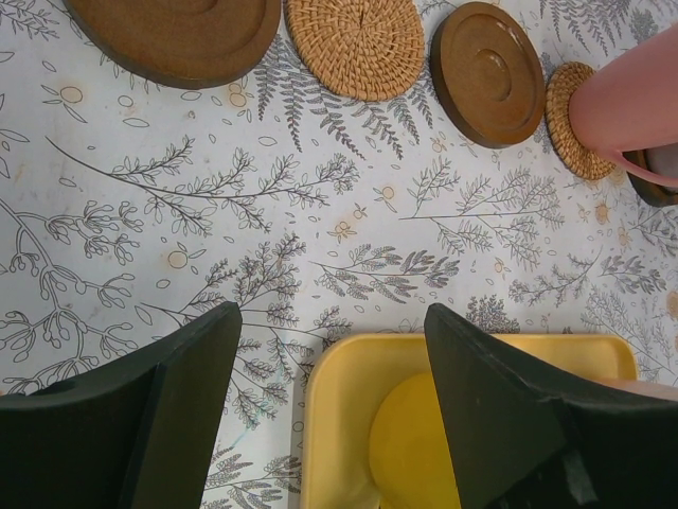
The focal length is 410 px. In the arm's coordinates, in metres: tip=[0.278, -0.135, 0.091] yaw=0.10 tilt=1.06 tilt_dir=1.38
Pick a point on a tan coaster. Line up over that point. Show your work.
Tan coaster: pixel (361, 47)
Where the gripper would land: (262, 310)
Error right in the image: about 0.057 m
Error up in the image: about 0.164 m
Image right, in the arm's axes = (cos(yaw), sin(yaw)) = (cos(0.10), sin(0.10)) = (0.995, 0.100)
Image up, in the arm's axes = (-sin(yaw), cos(yaw)) = (-0.100, 0.995)
Move = error right * image right + error up * image up = 0.057 * (0.995, 0.100) + 0.164 * (-0.100, 0.995) = (0.040, 0.169) m
Target = tip + move = (0.278, -0.135) + (0.040, 0.169) = (0.318, 0.034) m
Distance to move = sqrt(0.040^2 + 0.169^2) = 0.174 m
Already lined up (within 0.02 m)? 0.174 >= 0.02, so no
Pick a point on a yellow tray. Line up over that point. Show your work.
Yellow tray: pixel (363, 366)
Where the gripper would land: (262, 310)
Error right in the image: about 0.061 m
Error up in the image: about -0.032 m
Image right, in the arm's axes = (cos(yaw), sin(yaw)) = (cos(0.10), sin(0.10)) = (0.995, 0.100)
Image up, in the arm's axes = (-sin(yaw), cos(yaw)) = (-0.100, 0.995)
Move = error right * image right + error up * image up = 0.061 * (0.995, 0.100) + (-0.032) * (-0.100, 0.995) = (0.064, -0.026) m
Target = tip + move = (0.278, -0.135) + (0.064, -0.026) = (0.342, -0.161) m
Distance to move = sqrt(0.064^2 + (-0.026)^2) = 0.069 m
Already lined up (within 0.02 m)? 0.069 >= 0.02, so no
